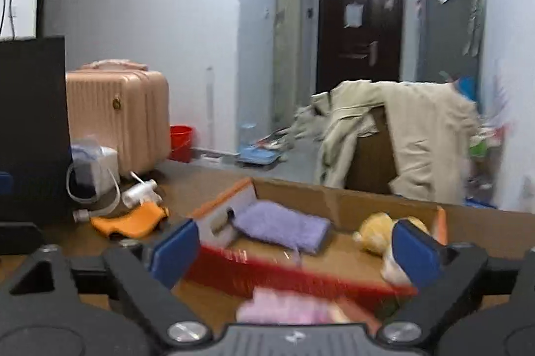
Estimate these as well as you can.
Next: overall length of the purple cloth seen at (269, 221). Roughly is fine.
around 14 centimetres

